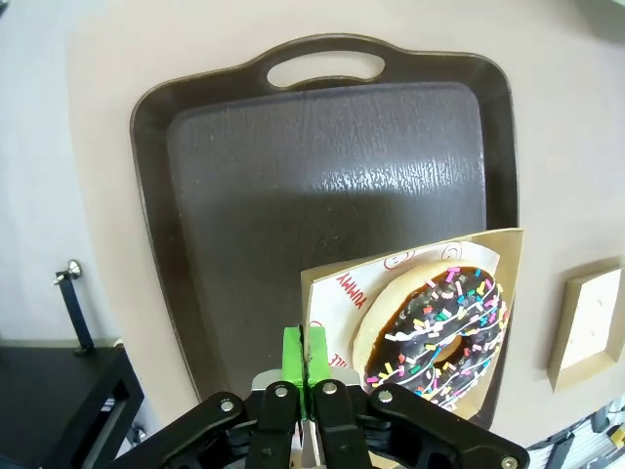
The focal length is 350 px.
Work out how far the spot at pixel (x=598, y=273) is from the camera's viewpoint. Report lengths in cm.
Approx. 31.1cm
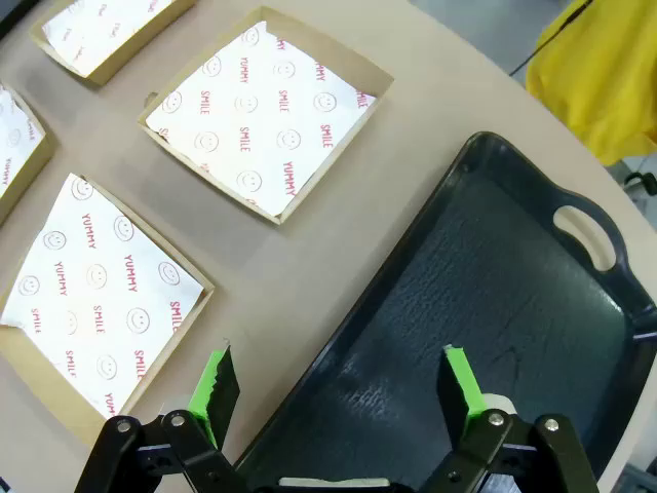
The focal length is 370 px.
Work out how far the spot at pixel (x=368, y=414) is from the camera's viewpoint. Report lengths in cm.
Approx. 23.8cm
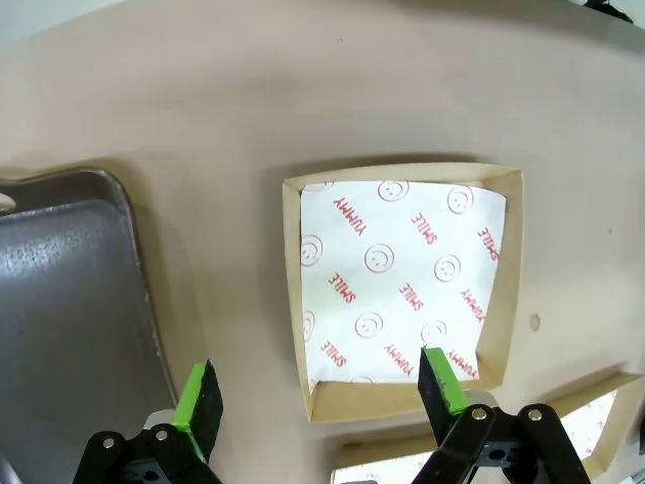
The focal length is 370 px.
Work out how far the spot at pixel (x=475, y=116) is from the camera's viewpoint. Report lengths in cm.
Approx. 20.4cm
